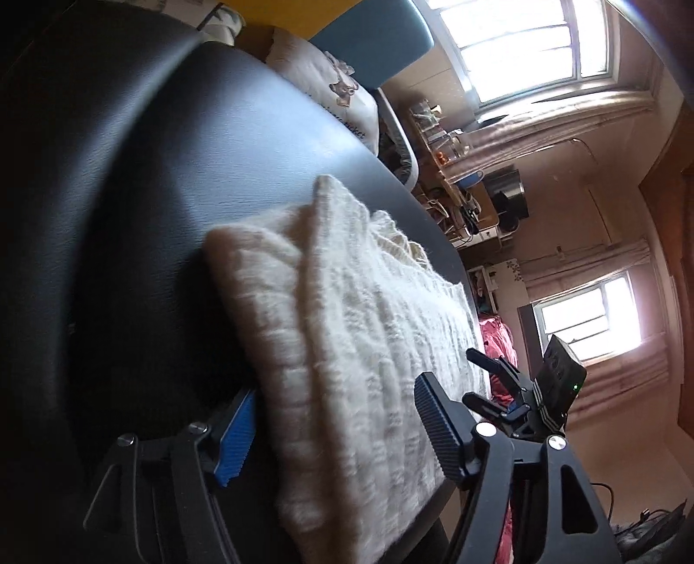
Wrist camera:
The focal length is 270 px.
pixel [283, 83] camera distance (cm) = 25
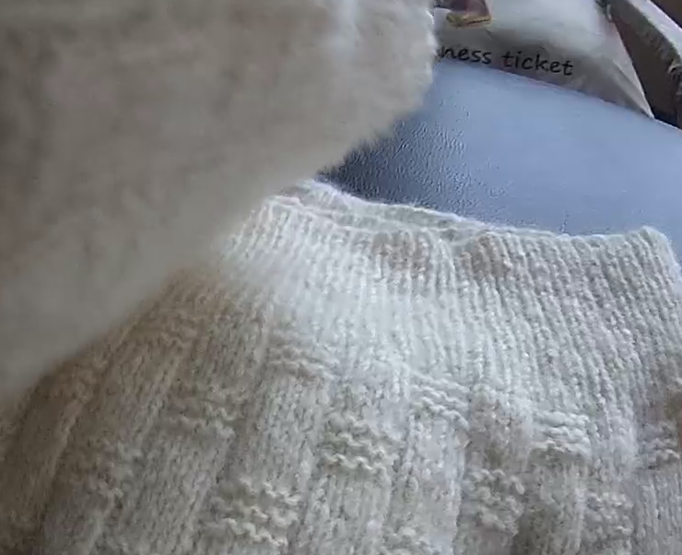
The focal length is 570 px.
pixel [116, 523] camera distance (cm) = 9
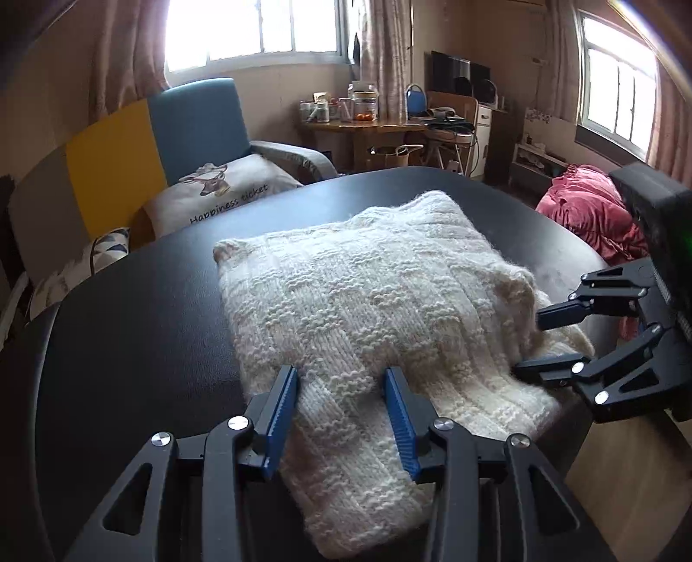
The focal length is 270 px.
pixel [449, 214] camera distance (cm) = 21
